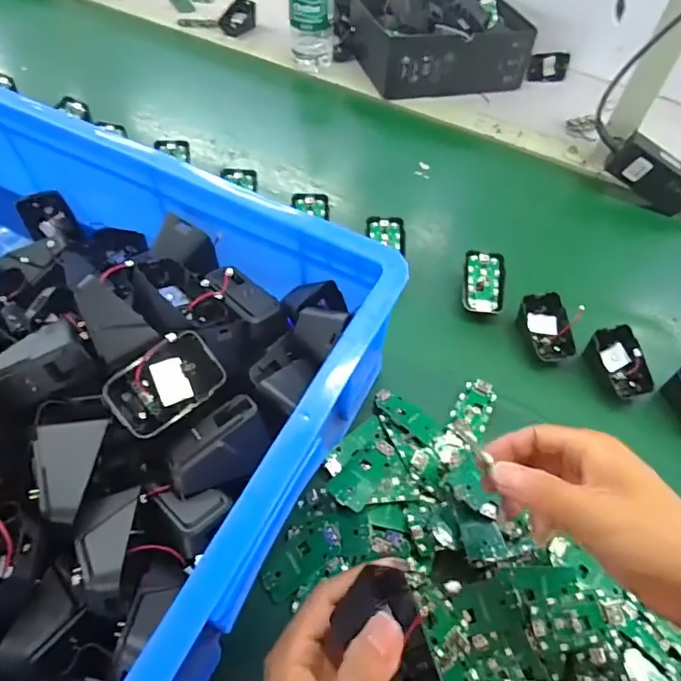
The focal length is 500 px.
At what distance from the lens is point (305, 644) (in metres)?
0.281

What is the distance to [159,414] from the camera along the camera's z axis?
33.2 cm

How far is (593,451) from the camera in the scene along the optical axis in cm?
29.4

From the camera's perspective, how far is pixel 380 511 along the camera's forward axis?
39.1 centimetres

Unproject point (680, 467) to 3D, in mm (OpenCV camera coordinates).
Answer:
(309, 114, 448)

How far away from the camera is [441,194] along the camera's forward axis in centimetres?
83.5

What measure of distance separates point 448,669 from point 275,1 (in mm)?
1068

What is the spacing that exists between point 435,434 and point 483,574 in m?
0.115

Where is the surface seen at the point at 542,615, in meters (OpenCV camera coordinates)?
(0.142, 0.193, 0.356)

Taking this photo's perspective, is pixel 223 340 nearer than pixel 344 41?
Yes

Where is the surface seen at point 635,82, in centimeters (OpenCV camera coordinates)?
(34.8, -30.4, 56.3)

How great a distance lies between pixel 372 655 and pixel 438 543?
0.134m

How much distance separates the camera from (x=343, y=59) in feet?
2.673

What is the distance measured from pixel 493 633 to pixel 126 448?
0.919 feet

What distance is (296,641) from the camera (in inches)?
11.05

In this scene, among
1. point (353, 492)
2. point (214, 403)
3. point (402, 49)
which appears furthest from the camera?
point (402, 49)

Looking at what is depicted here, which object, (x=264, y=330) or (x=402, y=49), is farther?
(x=402, y=49)

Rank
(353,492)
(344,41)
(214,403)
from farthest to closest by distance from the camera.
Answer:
(344,41)
(353,492)
(214,403)

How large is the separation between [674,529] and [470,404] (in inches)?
8.33

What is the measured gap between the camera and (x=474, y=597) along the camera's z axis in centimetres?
36.3

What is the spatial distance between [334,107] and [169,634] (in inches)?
31.89

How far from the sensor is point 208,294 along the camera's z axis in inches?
15.38

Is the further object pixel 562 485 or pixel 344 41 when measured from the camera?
pixel 344 41
